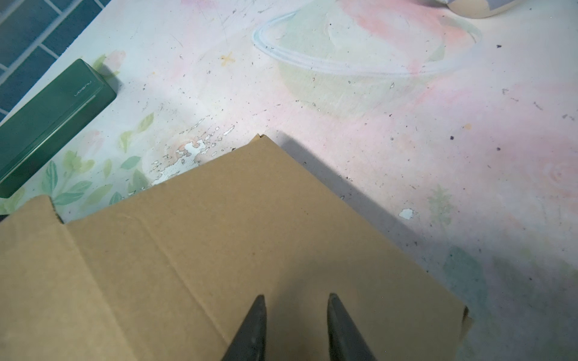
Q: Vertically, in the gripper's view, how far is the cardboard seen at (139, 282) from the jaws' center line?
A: 0.1 centimeters up
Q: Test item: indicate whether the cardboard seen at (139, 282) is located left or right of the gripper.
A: left
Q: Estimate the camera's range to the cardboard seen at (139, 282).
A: 10.3 centimeters
